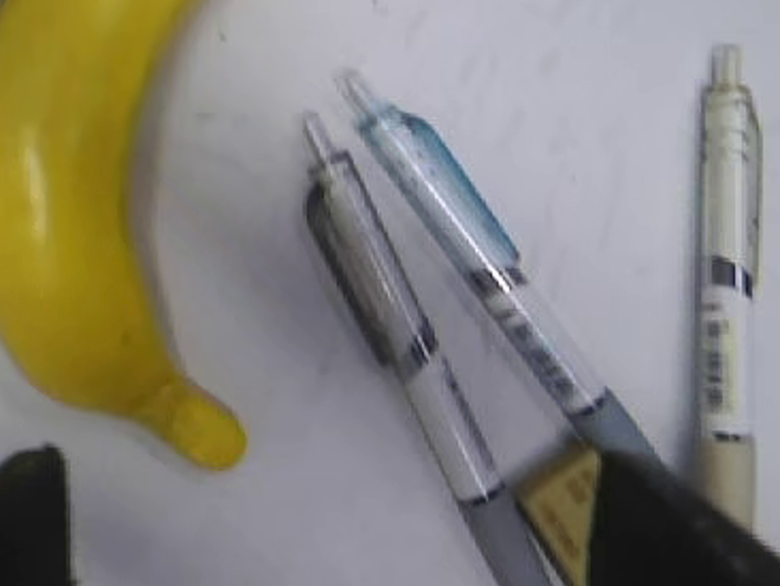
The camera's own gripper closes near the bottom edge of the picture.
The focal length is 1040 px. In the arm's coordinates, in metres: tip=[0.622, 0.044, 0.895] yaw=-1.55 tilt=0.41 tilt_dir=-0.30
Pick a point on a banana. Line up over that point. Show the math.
Banana: at (90, 135)
Spot straight below the gripper: (248, 408)
Offset right in the picture: about -0.034 m
Offset up in the picture: about 0.059 m
Picture right, in the arm's axes = (cos(yaw), sin(yaw)) = (cos(-1.55), sin(-1.55)) = (0.021, -1.000)
Picture up, in the arm's axes = (-sin(yaw), cos(yaw)) = (1.000, 0.021)
Move = offset right * picture right + offset up * picture up = -0.034 * (0.021, -1.000) + 0.059 * (1.000, 0.021) = (0.058, 0.035) m
Target = tip + move = (0.622, 0.044) + (0.058, 0.035) = (0.680, 0.079) m
Length of the move = sqrt(0.058^2 + 0.035^2) = 0.068 m
Lined up to begin with (within 0.02 m)? 0.068 >= 0.02, so no
